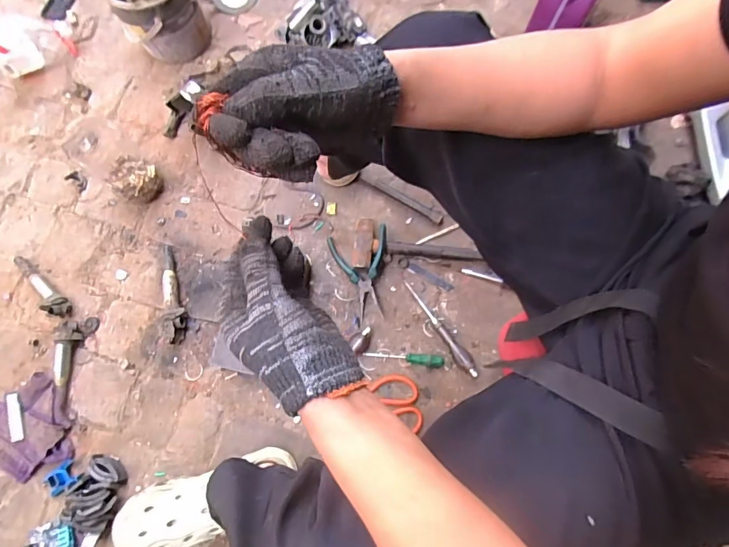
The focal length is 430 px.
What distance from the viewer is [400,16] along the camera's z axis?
964 mm

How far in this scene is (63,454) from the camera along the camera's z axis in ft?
2.398

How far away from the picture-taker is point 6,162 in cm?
86.3

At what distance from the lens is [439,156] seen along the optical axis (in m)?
0.423

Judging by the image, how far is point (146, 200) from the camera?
845 millimetres

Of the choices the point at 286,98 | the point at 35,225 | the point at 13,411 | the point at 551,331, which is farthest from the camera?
the point at 35,225

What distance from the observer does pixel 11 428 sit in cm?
73.7

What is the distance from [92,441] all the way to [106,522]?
0.136 metres

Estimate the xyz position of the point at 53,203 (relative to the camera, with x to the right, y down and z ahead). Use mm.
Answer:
(-619, -139, 847)

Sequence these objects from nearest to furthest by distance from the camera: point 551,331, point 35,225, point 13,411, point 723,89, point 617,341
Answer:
point 723,89 → point 617,341 → point 551,331 → point 13,411 → point 35,225

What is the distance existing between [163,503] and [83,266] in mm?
487

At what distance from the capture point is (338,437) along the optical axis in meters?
0.268

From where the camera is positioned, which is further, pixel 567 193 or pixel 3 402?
pixel 3 402

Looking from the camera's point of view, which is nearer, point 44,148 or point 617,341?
point 617,341

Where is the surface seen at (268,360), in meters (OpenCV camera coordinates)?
(-0.062, 0.057, 0.276)

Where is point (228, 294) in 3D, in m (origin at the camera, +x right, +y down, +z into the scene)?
(-0.100, 0.015, 0.311)

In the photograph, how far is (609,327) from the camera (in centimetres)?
41.6

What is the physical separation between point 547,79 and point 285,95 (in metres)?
0.217

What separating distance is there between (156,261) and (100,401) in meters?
0.271

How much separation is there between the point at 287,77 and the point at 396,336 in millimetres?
604

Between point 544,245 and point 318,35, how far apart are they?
63.9 centimetres

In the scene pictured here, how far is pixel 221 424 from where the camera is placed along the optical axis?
76.3 cm

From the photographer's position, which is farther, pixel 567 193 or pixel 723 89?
pixel 567 193
